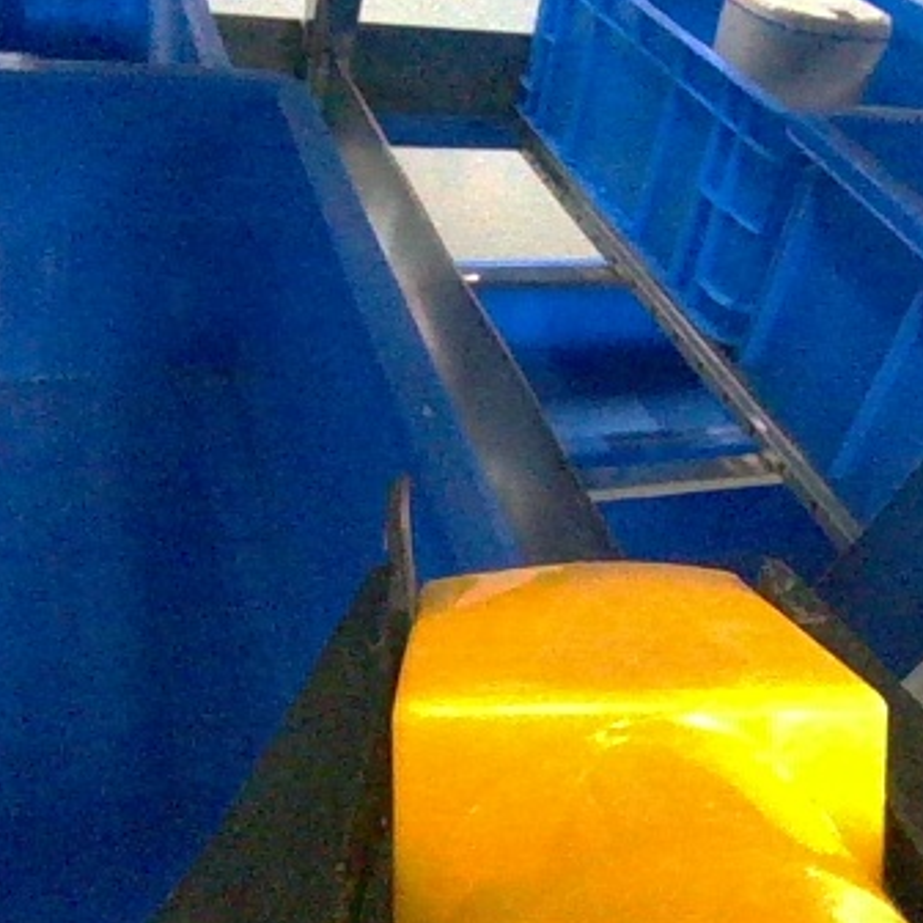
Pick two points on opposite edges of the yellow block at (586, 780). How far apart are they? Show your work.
True size ≈ 3.1 cm
Edges: (394, 780), (885, 780)
Size in pixels = 885 - 394 = 491 px
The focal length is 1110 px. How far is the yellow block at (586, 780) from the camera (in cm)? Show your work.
Depth = focal length * true size / size in pixels = 1110 * 3.1 / 491 = 7.0 cm
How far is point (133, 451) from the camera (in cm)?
53.4
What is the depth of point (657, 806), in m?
0.068
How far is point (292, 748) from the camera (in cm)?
7.1
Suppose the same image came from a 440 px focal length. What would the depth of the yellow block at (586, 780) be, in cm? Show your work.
Depth = focal length * true size / size in pixels = 440 * 3.1 / 491 = 2.8 cm
